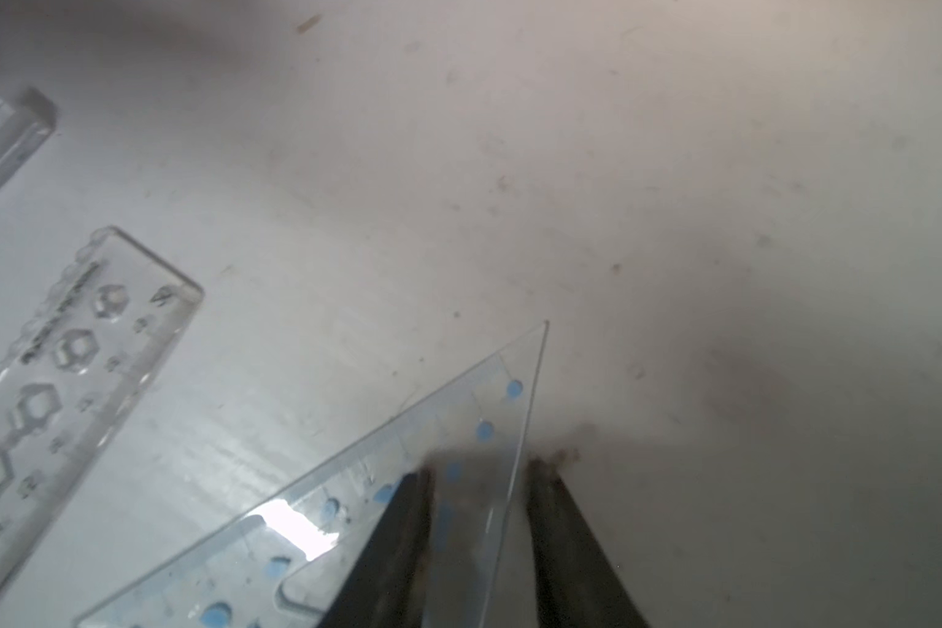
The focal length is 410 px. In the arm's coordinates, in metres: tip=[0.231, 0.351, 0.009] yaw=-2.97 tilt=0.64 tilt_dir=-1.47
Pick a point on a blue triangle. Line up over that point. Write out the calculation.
Blue triangle: at (428, 423)
Going straight down, the gripper lands at: (478, 492)
Error right in the image ≈ -0.012 m
Error up in the image ≈ 0.015 m
Image right, in the arm's axes = (cos(yaw), sin(yaw)) = (cos(-2.97), sin(-2.97)) = (-0.985, -0.171)
Image up, in the arm's axes = (-sin(yaw), cos(yaw)) = (0.171, -0.985)
Move = error right · image right + error up · image up = -0.012 · (-0.985, -0.171) + 0.015 · (0.171, -0.985) = (0.014, -0.013) m
Target = tip + move = (0.231, 0.351) + (0.014, -0.013) = (0.245, 0.338) m
Distance to move = √(0.014² + (-0.013)²) = 0.019 m
Lined up already (within 0.02 m)? 0.019 < 0.02, so yes
